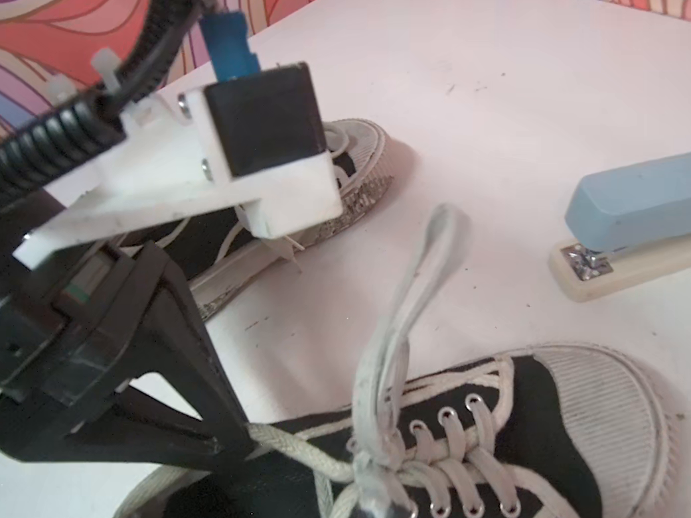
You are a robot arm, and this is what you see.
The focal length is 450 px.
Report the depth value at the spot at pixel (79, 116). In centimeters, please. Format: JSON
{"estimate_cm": 9.5}
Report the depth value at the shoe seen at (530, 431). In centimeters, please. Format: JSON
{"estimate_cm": 20.0}
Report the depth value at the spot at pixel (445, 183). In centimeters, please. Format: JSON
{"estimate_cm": 35.9}
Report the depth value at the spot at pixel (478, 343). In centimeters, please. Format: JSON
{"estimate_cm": 26.6}
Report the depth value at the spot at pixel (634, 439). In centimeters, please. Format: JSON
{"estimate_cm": 19.5}
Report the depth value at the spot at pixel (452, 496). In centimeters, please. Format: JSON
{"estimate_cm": 17.8}
